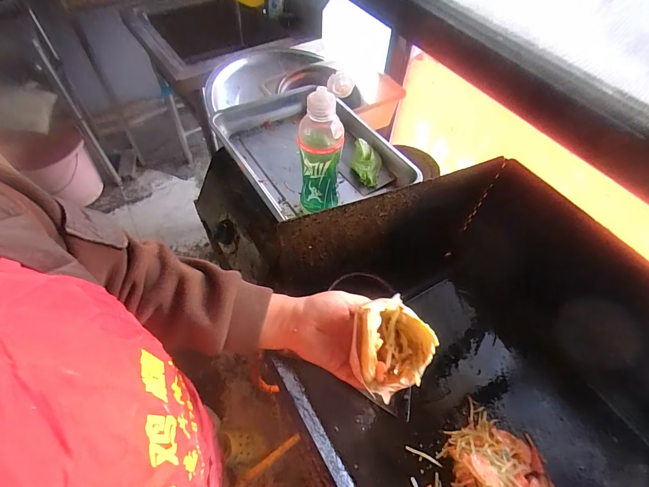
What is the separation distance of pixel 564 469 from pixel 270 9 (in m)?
1.565

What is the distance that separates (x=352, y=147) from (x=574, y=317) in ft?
1.656

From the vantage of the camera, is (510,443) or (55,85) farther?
(55,85)

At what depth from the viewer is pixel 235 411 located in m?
1.262

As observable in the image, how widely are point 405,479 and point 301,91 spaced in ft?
2.523

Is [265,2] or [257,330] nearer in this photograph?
[257,330]

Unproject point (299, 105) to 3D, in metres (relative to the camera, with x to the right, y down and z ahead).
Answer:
(-0.059, -0.324, 0.813)

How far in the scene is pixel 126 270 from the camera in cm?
34.6

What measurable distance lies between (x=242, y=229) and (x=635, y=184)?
2.484ft

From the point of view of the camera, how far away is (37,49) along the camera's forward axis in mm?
1315

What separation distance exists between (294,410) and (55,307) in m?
1.150

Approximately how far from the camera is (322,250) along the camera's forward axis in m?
0.569

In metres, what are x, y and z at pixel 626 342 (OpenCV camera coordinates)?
(0.461, 0.151, 0.528)

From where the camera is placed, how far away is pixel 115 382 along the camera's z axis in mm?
238

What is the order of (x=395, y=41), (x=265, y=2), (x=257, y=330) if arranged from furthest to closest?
1. (x=265, y=2)
2. (x=395, y=41)
3. (x=257, y=330)

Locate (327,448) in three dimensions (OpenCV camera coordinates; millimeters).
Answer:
(4, 271, 458)

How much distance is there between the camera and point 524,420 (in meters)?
0.505

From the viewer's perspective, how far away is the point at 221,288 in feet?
1.248

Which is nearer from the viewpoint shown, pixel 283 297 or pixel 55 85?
pixel 283 297

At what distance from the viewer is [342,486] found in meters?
0.433

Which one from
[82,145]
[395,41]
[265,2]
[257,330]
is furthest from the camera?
[82,145]

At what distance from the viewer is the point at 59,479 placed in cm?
17.7

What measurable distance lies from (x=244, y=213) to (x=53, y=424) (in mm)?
549
